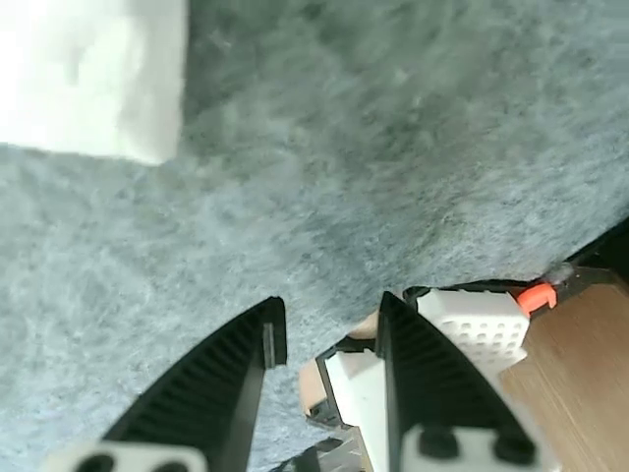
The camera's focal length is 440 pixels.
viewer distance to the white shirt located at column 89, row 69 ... 0.08 metres.
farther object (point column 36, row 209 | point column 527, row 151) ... Point column 527, row 151.
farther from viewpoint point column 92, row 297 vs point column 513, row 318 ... Point column 513, row 318.
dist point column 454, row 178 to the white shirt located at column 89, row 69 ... 0.12 metres.
